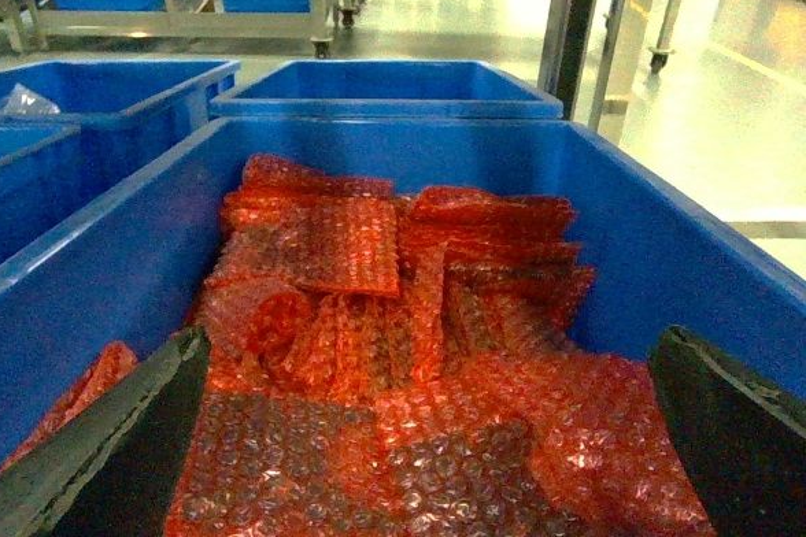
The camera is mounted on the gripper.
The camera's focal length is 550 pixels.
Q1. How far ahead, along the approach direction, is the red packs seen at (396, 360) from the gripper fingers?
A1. Approx. 15.7 centimetres.

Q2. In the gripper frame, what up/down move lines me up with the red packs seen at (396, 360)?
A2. Down: 15.9 centimetres.

